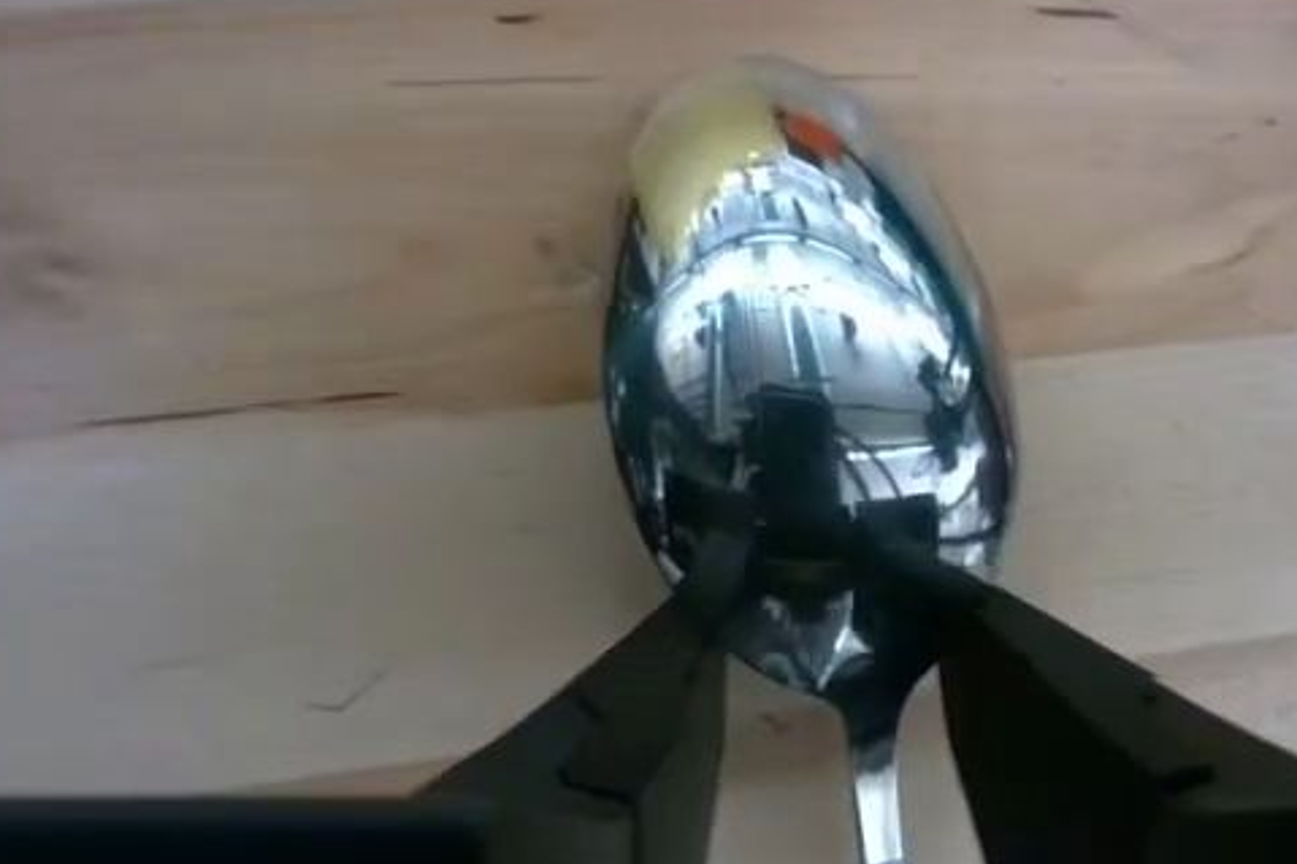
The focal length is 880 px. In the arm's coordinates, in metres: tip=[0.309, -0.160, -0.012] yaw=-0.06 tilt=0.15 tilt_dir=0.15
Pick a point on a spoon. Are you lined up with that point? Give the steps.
Spoon: at (802, 513)
Going straight down, the gripper lands at: (833, 609)
Offset right in the picture ≈ -0.007 m
Offset up in the picture ≈ 0.020 m
Picture right, in the arm's axes = (cos(yaw), sin(yaw)) = (cos(-0.06), sin(-0.06)) = (0.998, -0.060)
Picture up, in the arm's axes = (-sin(yaw), cos(yaw)) = (0.060, 0.998)
Move = offset right × picture right + offset up × picture up = -0.007 × (0.998, -0.060) + 0.020 × (0.060, 0.998) = (-0.006, 0.020) m
Target = tip + move = (0.309, -0.160) + (-0.006, 0.020) = (0.303, -0.140) m
Length of the move = √((-0.006)² + 0.020²) = 0.021 m
Lined up (within 0.02 m)? 0.021 ≥ 0.02, so no
